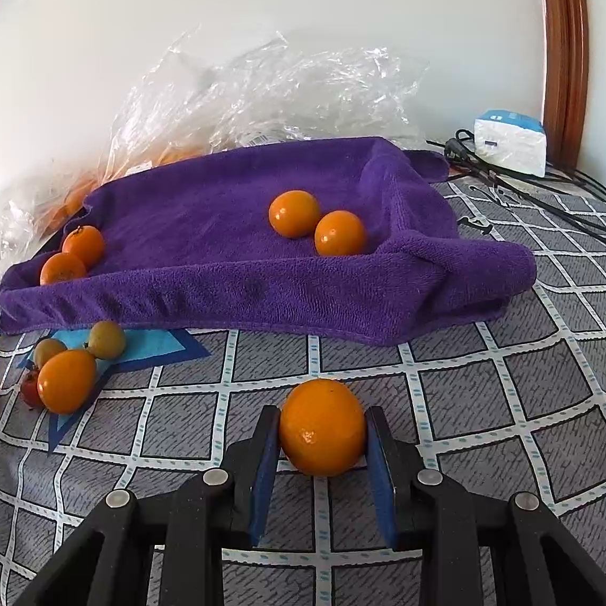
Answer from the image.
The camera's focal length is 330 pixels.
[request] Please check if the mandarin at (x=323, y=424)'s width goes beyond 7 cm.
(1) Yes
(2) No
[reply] (2) No
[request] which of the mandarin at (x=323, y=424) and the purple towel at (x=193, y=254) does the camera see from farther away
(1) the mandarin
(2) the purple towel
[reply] (2) the purple towel
